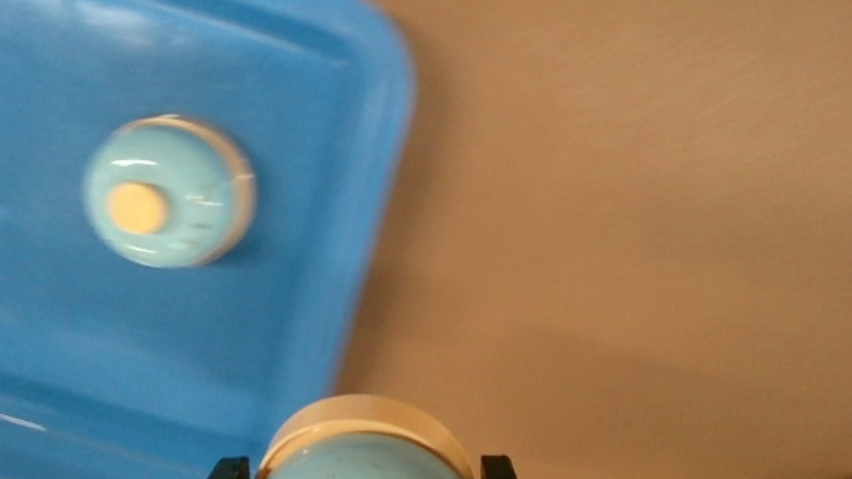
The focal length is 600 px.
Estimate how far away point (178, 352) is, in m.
0.291
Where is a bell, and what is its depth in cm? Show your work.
Location: (170, 190)
Edges: (84, 192), (255, 192)
Apparent size = 255 - 84 = 171 px
True size ≈ 6.7 cm
Distance from the camera = focal length · true size / apparent size = 600 · 6.7 / 171 = 23.5 cm
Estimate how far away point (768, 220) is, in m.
0.261
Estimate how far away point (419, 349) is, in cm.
28.6
